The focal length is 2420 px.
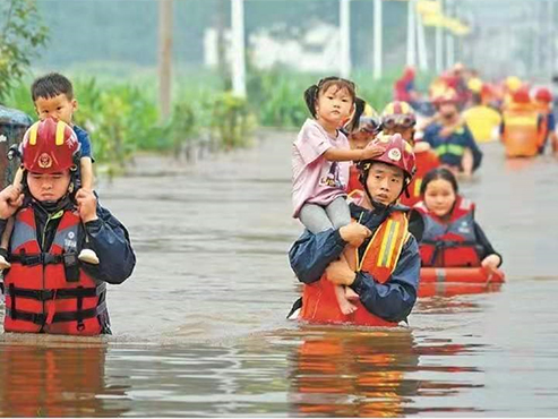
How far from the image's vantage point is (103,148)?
99.3 feet

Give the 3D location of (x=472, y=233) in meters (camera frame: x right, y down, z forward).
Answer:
(1.32, 0.17, 16.56)

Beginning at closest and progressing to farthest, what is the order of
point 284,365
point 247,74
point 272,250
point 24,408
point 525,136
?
point 24,408, point 284,365, point 272,250, point 525,136, point 247,74

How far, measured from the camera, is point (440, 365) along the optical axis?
11.0 meters

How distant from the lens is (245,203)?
84.7ft

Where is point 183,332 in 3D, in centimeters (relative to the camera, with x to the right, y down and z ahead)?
(-50, 64, 1263)

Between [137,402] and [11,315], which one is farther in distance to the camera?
[11,315]

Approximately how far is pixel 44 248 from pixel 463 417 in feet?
9.13

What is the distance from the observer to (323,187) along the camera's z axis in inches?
488

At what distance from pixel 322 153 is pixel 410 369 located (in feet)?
6.10

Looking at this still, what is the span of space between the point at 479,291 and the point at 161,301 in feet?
7.26

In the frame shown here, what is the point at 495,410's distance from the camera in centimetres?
942

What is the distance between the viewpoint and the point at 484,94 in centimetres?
6063

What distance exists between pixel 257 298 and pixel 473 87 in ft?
147

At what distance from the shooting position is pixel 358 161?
12039mm

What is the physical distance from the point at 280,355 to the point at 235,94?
35.2 meters

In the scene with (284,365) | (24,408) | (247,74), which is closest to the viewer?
(24,408)

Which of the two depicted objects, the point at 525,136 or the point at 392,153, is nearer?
the point at 392,153

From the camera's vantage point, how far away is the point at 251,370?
10.6m

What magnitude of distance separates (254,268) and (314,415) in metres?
8.17

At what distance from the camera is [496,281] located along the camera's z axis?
53.5 feet

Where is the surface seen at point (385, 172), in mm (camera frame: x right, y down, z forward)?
(529, -183, 12032)
